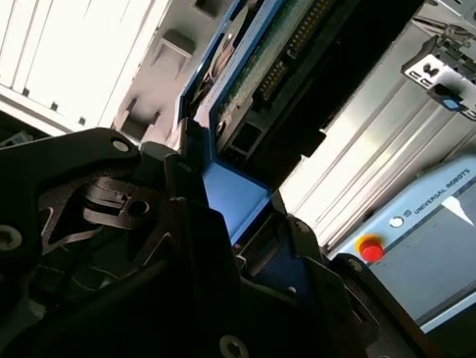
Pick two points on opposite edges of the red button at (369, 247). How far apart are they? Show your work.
Actual size ≈ 3.1 cm
Edge pixels: (366, 240), (376, 261)
Apparent size = sqrt((376 - 366)^2 + (261 - 240)^2) = 23 px
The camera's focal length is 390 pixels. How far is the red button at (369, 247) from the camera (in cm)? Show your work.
Distance = focal length * actual size / apparent size = 390 * 3.1 / 23 = 52.6 cm
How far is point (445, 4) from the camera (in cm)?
26.2
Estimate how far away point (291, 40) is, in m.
0.12
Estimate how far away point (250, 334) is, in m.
0.07
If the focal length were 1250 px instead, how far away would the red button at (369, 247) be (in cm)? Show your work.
Distance = focal length * actual size / apparent size = 1250 * 3.1 / 23 = 168.5 cm
